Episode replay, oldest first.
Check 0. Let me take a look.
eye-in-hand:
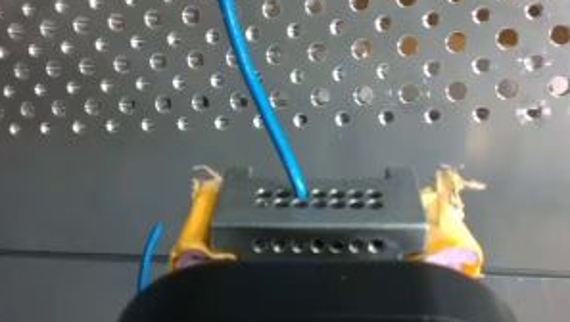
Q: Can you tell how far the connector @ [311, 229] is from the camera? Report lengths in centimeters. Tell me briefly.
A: Around 11.1 cm.
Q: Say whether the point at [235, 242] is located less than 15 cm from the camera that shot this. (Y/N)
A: Y
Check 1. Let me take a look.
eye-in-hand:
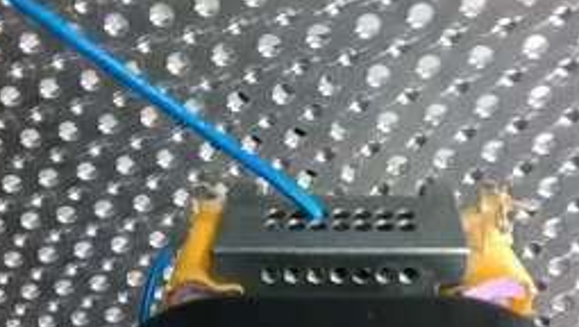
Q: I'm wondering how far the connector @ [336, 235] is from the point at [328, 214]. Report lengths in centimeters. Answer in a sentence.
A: I'd say 0.7 cm.
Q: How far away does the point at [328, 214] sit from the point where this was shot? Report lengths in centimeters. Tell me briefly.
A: Somewhere near 12.4 cm.
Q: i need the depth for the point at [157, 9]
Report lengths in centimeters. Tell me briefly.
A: Close to 28.1 cm.
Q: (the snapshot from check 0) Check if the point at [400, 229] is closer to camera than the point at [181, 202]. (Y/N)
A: Y
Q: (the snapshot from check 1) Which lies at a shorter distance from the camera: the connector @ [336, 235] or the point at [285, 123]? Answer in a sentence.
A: I'd say the connector @ [336, 235].
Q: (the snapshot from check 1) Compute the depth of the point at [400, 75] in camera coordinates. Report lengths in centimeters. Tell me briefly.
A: Looks like 26.9 cm.
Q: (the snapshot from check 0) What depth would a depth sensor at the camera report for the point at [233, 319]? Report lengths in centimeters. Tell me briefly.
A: Maybe 7.8 cm.
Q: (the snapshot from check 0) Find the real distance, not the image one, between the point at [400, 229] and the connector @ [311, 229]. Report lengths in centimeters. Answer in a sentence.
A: My estimate is 1.7 cm.
